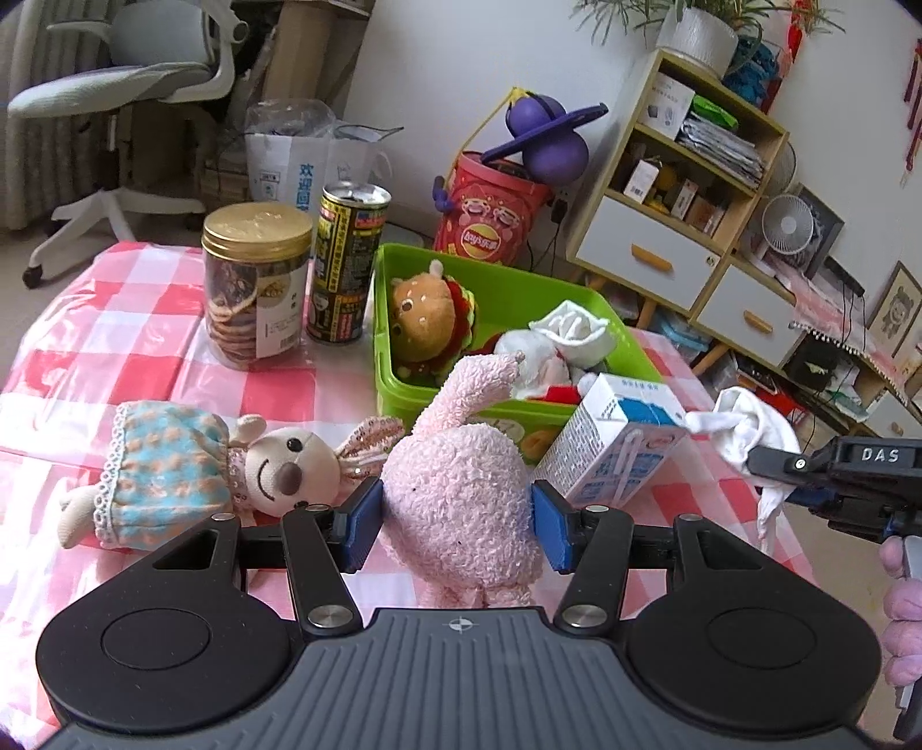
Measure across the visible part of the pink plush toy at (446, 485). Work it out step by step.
Real size ~ 4.6 cm
Opposite edges: (384, 491), (529, 478)
Apparent size = sqrt((529 - 384)**2 + (491 - 478)**2) = 146 px
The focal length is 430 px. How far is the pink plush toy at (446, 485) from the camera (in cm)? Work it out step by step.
Distance = focal length * real size / apparent size = 430 * 4.6 / 146 = 13.5 cm
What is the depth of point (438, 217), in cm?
127.5
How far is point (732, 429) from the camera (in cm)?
21.9
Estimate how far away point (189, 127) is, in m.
1.177
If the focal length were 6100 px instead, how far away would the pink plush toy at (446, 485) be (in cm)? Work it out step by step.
Distance = focal length * real size / apparent size = 6100 * 4.6 / 146 = 192.2 cm
